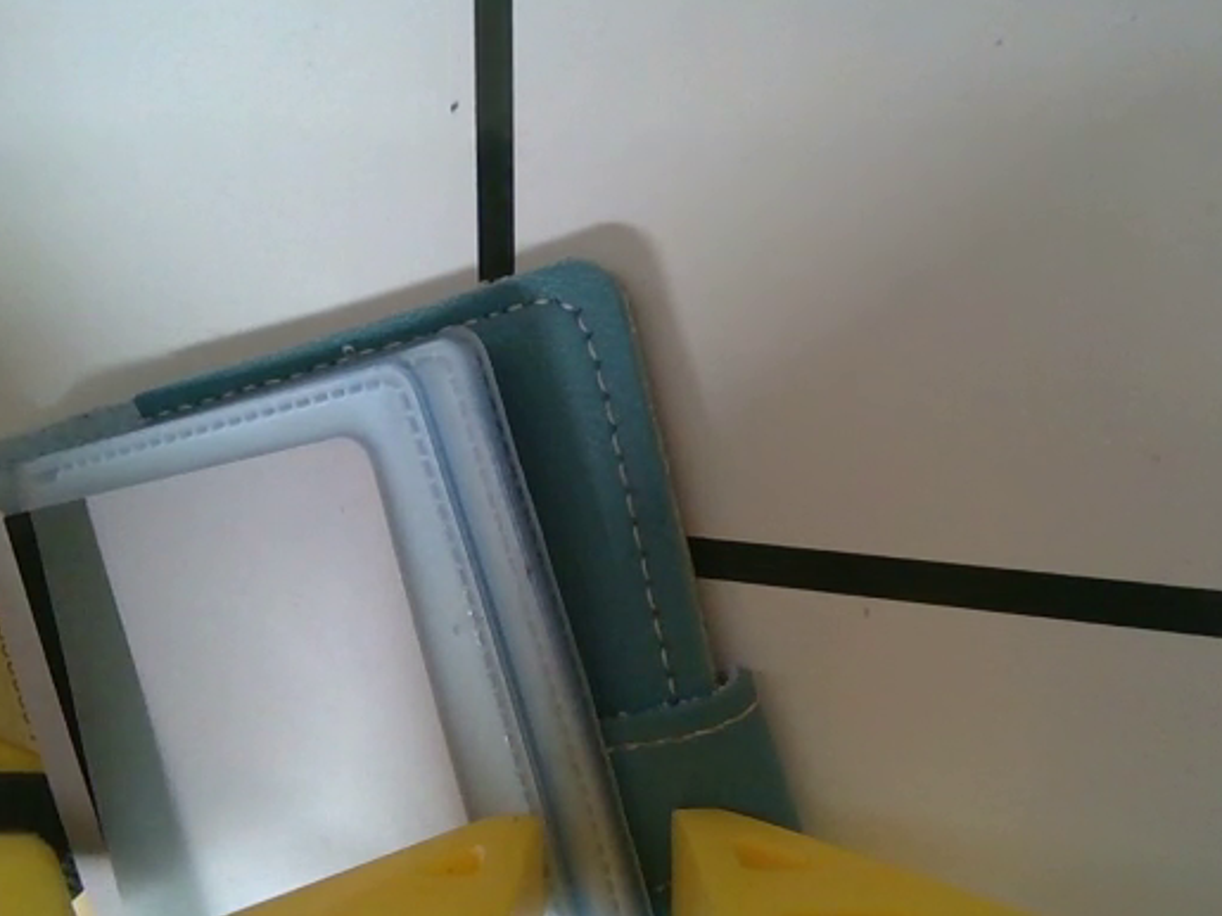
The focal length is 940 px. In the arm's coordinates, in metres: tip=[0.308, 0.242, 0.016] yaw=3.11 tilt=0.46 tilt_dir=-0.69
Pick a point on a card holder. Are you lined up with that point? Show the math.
Card holder: pixel (573, 459)
Going straight down, the gripper lands at: (610, 859)
Error right in the image ≈ -0.002 m
Error up in the image ≈ 0.041 m
Image right, in the arm's axes = (cos(yaw), sin(yaw)) = (cos(3.11), sin(3.11)) = (-1.000, 0.032)
Image up, in the arm's axes = (-sin(yaw), cos(yaw)) = (-0.032, -1.000)
Move = error right × image right + error up × image up = -0.002 × (-1.000, 0.032) + 0.041 × (-0.032, -1.000) = (0.001, -0.041) m
New position = tip + move = (0.308, 0.242) + (0.001, -0.041) = (0.309, 0.201) m
Distance to move = √(0.001² + (-0.041)²) = 0.041 m
Lined up (within 0.02 m)? 0.041 ≥ 0.02, so no
